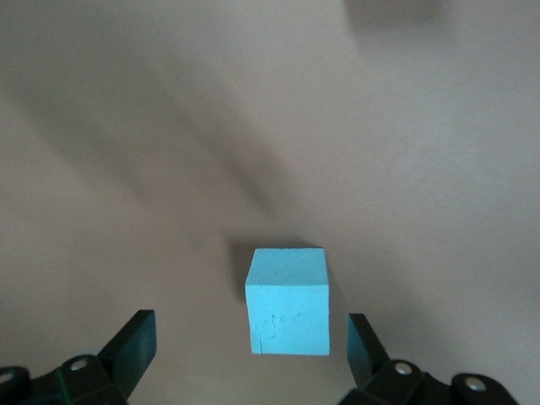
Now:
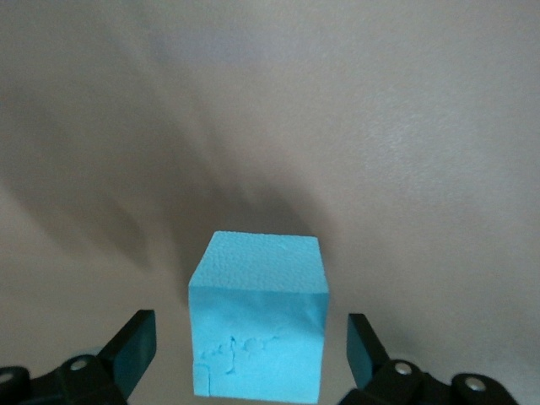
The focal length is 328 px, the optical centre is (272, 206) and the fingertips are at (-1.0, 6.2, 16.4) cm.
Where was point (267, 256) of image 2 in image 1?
[290, 264]
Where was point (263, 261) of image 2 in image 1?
[288, 267]
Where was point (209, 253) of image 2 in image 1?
[254, 264]
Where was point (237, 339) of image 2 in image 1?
[276, 316]
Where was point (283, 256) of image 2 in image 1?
[301, 263]
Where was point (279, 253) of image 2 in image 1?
[298, 261]
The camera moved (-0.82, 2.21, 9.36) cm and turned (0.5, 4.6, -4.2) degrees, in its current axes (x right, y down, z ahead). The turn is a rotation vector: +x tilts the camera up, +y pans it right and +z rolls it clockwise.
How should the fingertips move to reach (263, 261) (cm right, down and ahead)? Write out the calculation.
Same point in image 1: (288, 267)
Lens distortion: small
Without the rotation = (288, 267) rotated by (-0.5, -4.6, 4.2) degrees = (257, 270)
Parallax in y = 270 - 261 = 9 px, too small to triangulate
Estimated depth ≈ 15.0 cm
Right of the camera = (x - centre x) × depth / focal length = (263 - 272) × 15.0 / 328 = -0.4 cm
Down from the camera = (y - centre y) × depth / focal length = (261 - 206) × 15.0 / 328 = 2.5 cm
Offset = (right, down, depth) - fingertips = (-0.4, 2.5, 15.0) - (-1.0, 6.2, 16.4) = (0.6, -3.7, -1.4) cm
Would the fingertips close on that exact spot? no
